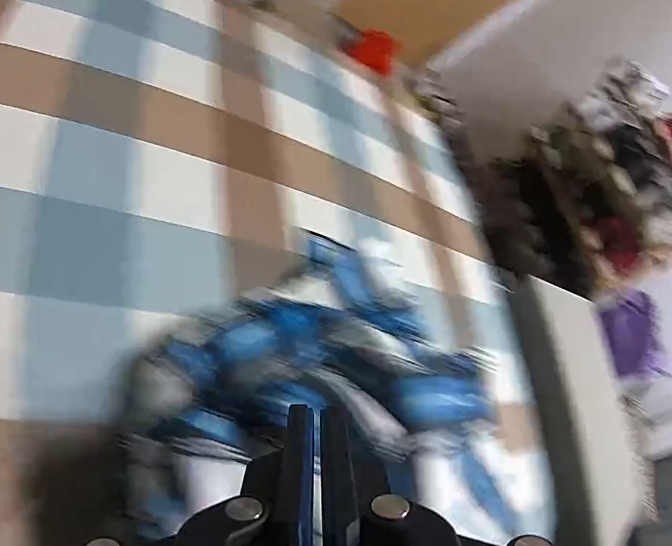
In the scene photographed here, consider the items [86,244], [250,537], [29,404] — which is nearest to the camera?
[250,537]

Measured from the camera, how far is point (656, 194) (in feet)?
3.716

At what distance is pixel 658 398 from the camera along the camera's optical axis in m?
1.210

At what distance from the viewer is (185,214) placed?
259 mm

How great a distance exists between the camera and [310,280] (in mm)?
293

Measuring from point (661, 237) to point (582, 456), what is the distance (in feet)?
3.244

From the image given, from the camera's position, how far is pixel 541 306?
528mm

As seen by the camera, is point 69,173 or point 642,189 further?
point 642,189

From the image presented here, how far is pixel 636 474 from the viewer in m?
0.622

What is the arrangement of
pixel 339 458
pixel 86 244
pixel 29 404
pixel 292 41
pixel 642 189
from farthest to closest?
pixel 642 189 → pixel 292 41 → pixel 86 244 → pixel 29 404 → pixel 339 458

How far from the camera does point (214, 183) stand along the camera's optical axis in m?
0.288

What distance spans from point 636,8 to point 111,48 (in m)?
2.055

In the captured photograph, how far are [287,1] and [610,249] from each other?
123.2 centimetres

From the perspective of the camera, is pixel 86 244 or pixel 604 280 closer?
pixel 86 244

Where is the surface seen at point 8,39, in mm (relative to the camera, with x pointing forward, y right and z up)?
(219, -215, 163)

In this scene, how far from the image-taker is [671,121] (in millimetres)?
1127

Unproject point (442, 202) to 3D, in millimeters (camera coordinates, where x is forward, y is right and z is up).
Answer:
(531, 126, 85)

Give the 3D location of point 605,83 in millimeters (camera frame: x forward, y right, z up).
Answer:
(1283, 929, 666)

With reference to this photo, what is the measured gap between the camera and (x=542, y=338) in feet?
1.690

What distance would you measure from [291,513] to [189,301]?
0.576 feet

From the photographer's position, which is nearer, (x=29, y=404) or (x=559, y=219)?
(x=29, y=404)

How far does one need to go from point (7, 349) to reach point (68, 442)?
0.048m

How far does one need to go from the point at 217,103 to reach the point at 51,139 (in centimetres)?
14.5
